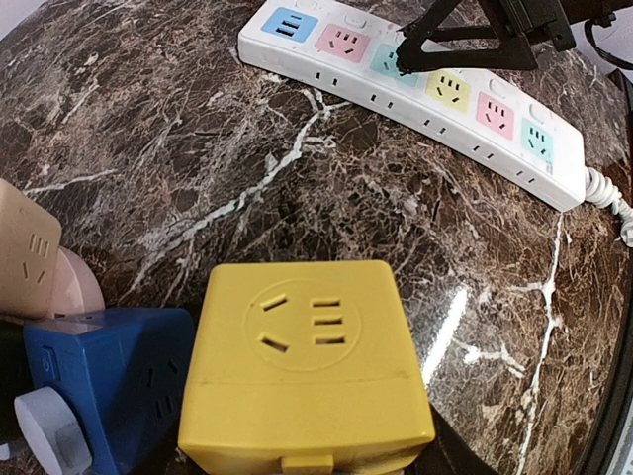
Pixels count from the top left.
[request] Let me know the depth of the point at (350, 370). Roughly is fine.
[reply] Seen from the camera, the point at (350, 370) lies at a depth of 8 cm.
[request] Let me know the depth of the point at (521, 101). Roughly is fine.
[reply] Seen from the camera, the point at (521, 101) lies at a depth of 22 cm.
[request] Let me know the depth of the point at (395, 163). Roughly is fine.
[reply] Seen from the camera, the point at (395, 163) lies at a depth of 23 cm.
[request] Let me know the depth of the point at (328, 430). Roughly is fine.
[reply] Seen from the camera, the point at (328, 430) lies at a depth of 6 cm.
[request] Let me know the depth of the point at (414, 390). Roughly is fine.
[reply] Seen from the camera, the point at (414, 390) lies at a depth of 7 cm.
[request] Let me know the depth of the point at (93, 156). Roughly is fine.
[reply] Seen from the camera, the point at (93, 156) lies at a depth of 20 cm.
